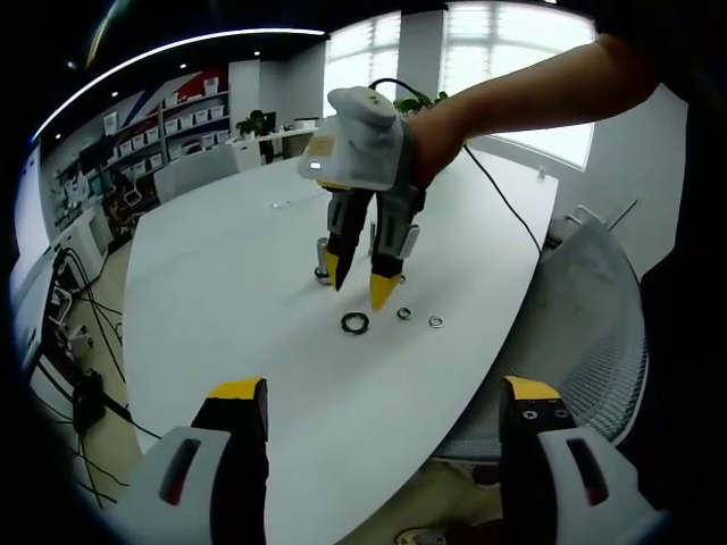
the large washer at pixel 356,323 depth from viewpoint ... 291 millimetres
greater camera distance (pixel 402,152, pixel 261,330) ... pixel 261,330
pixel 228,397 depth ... 77 millimetres
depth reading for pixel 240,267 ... 369 millimetres
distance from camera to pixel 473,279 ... 368 millimetres
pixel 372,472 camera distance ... 156 millimetres
